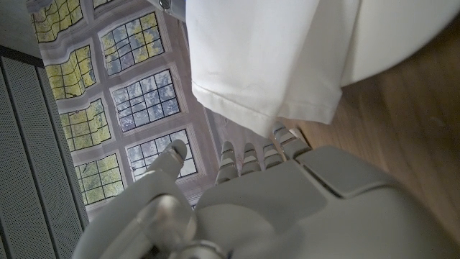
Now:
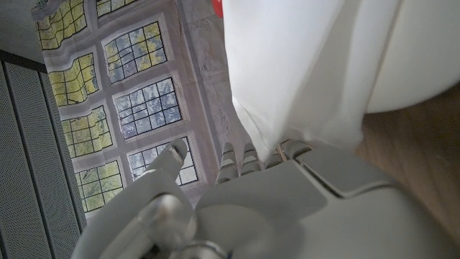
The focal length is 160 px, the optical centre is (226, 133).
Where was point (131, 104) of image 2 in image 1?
[129, 97]
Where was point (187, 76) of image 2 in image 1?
[185, 68]
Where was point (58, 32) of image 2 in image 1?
[54, 24]
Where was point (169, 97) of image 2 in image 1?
[167, 89]
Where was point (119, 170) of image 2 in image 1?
[118, 163]
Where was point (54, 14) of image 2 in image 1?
[49, 5]
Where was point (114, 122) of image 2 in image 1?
[112, 115]
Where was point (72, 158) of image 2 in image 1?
[72, 152]
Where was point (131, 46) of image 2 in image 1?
[128, 37]
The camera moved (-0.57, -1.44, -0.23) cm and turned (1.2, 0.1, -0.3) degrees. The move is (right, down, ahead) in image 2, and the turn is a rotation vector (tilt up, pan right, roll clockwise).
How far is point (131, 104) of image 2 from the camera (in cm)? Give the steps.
Same point in image 1: (129, 97)
Lens distortion: small
With the camera's turn undone = (129, 97) rotated by (-1.2, -0.1, 0.3) degrees = (129, 100)
Disparity in y = 100 - 104 = -4 px, too small to triangulate
Depth by eye ≈ 65.5 cm
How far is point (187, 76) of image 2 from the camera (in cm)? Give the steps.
Same point in image 1: (185, 68)
Lens distortion: small, but non-square pixels can throw off triangulation
Depth by eye ≈ 62.8 cm
